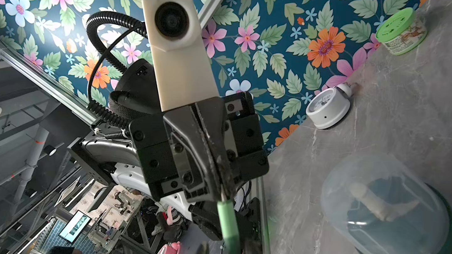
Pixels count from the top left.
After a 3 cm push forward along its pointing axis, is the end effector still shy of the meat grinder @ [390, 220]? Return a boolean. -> true
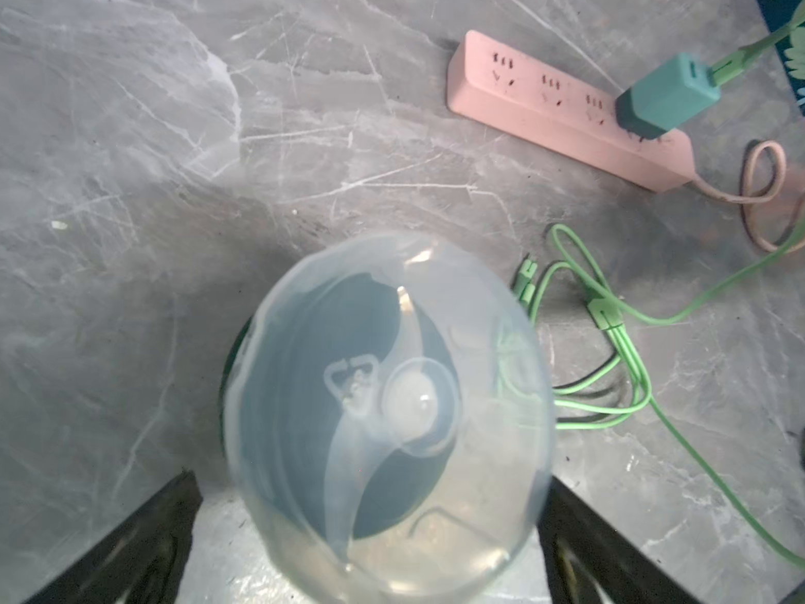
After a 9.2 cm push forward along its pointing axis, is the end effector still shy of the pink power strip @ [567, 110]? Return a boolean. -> true
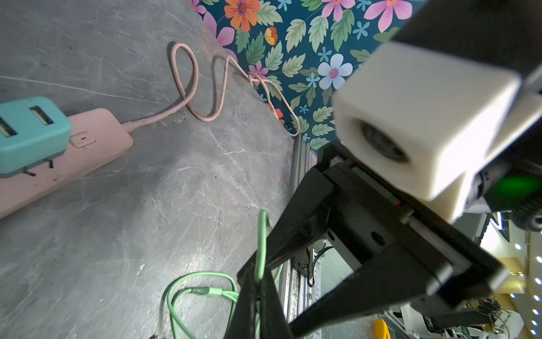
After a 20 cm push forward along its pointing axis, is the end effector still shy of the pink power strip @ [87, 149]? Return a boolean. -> false
